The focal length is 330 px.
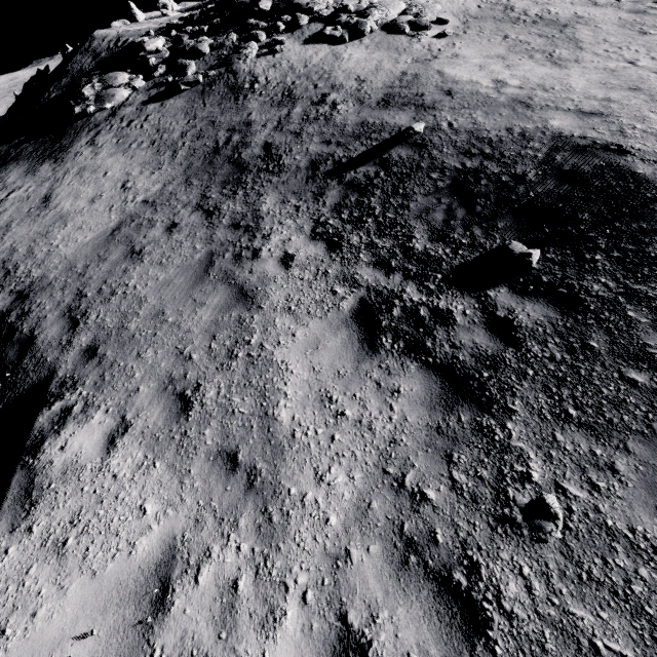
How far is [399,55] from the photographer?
44.1 ft

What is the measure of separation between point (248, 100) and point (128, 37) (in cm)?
1505

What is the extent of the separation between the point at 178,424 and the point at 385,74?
14116 millimetres

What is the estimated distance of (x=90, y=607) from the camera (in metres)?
3.22

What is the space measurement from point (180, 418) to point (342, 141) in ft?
28.8

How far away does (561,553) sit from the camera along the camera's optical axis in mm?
2834

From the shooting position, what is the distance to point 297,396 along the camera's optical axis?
451 centimetres

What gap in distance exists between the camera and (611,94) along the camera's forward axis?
852 cm

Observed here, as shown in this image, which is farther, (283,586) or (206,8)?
(206,8)

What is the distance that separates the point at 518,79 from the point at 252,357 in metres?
11.9

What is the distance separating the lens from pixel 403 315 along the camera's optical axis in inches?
206

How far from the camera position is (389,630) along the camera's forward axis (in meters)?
2.76

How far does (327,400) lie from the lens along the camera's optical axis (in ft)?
14.4

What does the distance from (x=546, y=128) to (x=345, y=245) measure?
565 centimetres

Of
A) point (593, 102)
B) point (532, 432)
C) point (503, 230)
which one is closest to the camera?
point (532, 432)

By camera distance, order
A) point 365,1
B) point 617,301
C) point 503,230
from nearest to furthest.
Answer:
point 617,301 < point 503,230 < point 365,1

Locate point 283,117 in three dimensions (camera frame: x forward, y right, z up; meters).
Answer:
(11.39, -1.55, 7.31)

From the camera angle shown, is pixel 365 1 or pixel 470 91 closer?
pixel 470 91

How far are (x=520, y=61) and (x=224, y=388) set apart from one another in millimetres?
14790

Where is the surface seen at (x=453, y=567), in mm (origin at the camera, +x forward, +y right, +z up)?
(2949, 1120, -2143)

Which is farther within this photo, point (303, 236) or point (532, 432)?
point (303, 236)

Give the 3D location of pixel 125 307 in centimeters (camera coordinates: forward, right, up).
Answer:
(702, -433, 45)

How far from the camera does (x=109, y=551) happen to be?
3.59 metres
